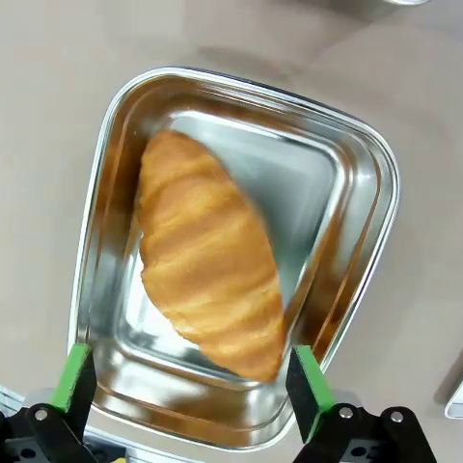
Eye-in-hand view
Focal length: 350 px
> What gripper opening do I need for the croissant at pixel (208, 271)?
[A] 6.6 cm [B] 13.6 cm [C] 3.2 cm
A
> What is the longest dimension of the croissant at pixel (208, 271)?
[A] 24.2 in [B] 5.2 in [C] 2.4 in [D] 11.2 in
B
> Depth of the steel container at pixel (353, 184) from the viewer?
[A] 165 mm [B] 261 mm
A
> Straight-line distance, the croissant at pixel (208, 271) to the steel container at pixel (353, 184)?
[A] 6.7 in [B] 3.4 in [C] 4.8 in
B
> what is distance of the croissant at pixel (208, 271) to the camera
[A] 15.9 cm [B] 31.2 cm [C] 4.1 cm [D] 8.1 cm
A
